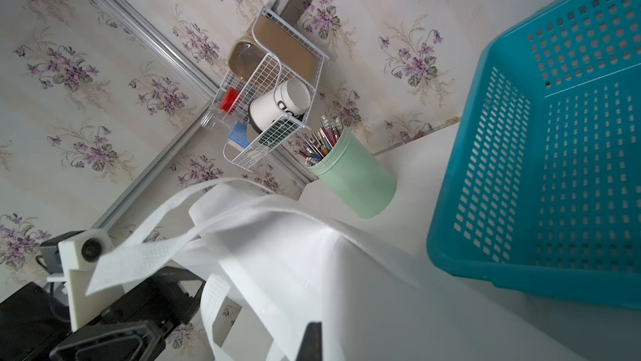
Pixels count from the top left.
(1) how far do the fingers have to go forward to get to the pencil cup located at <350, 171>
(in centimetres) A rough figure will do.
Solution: roughly 38 centimetres
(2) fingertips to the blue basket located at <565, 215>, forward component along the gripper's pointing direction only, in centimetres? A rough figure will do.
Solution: roughly 17 centimetres
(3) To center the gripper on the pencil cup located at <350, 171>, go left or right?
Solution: right
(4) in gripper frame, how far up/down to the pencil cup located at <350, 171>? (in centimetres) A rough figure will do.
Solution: down: 10 centimetres
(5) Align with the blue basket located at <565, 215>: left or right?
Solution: right
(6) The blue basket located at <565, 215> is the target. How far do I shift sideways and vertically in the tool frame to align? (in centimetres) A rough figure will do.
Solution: right: 25 centimetres, down: 6 centimetres
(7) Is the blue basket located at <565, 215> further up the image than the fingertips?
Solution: yes
